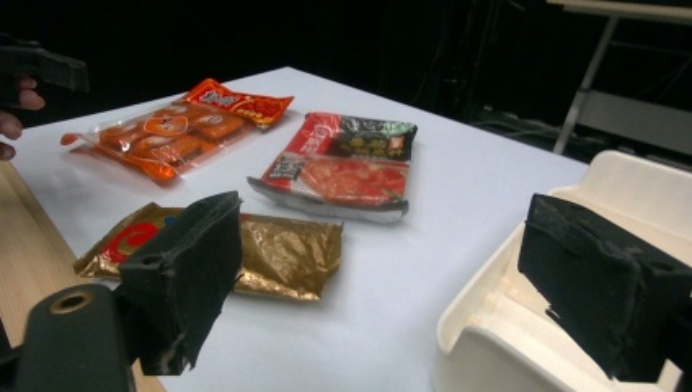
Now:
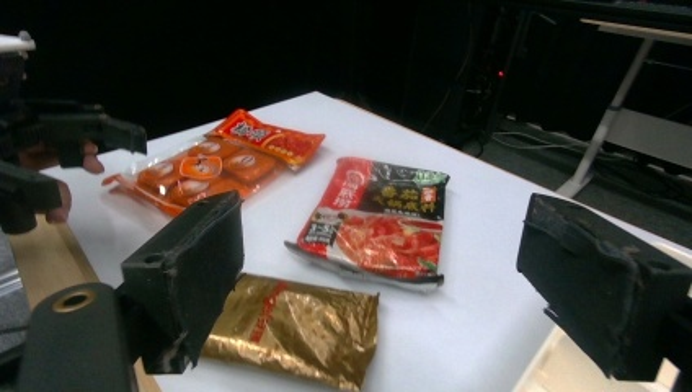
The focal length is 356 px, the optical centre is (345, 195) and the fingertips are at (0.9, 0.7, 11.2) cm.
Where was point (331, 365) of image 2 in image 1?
[292, 281]
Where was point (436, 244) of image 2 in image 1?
[401, 179]
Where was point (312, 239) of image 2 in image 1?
[276, 175]
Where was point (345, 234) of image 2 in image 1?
[309, 170]
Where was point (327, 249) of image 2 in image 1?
[290, 183]
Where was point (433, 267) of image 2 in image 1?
[397, 196]
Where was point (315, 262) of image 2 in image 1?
[279, 196]
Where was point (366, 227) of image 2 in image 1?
[331, 165]
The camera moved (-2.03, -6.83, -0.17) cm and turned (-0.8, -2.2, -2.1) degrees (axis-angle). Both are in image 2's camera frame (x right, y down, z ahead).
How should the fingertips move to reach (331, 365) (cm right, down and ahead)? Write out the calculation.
Match in image 1: (292, 281)
Lens distortion: small
Corrected for the turn = (292, 281) rotated by (0.8, 2.2, 2.1) degrees = (303, 274)
Parallax in y = 274 − 365 = -91 px
Pixels from centre = 274 − 195 = 79 px
Depth = (focal length × move down − pixels from centre × move ahead) / parallax = (356 × (-6.83) − 79 × (-0.17)) / (-91) = (-2431.48 − (-13.43)) / (-91) = -2418.05 / (-91) = 26.6 cm
Right of the camera = (x − centre x) × depth / focal length = (331 − 345) × 26.6 / 356 = -1.0 cm
Down from the camera = (y − centre y) × depth / focal length = (365 − 195) × 26.6 / 356 = 12.7 cm
From the fingertips = (right, down, depth) − fingertips = (-1.0, 12.7, 26.6) − (0.9, 0.7, 11.2) = (-1.9, 12.0, 15.4) cm
Between the fingers? no
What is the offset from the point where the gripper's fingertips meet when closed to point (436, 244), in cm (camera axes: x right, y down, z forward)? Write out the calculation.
Match in image 1: (401, 179)
Lens distortion: small
Corrected for the turn = (401, 179) rotated by (0.8, 2.2, 2.1) degrees = (416, 176)
Parallax in y = 176 − 244 = -68 px
Pixels from centre = 176 − 195 = -19 px
Depth = (focal length × move down − pixels from centre × move ahead) / parallax = (356 × (-6.83) − (-19) × (-0.17)) / (-68) = (-2431.48 − 3.23) / (-68) = -2434.71 / (-68) = 35.8 cm
Right of the camera = (x − centre x) × depth / focal length = (436 − 345) × 35.8 / 356 = 9.2 cm
Down from the camera = (y − centre y) × depth / focal length = (244 − 195) × 35.8 / 356 = 4.9 cm
From the fingertips = (right, down, depth) − fingertips = (9.2, 4.9, 35.8) − (0.9, 0.7, 11.2) = (8.3, 4.2, 24.6) cm
Between the fingers? no
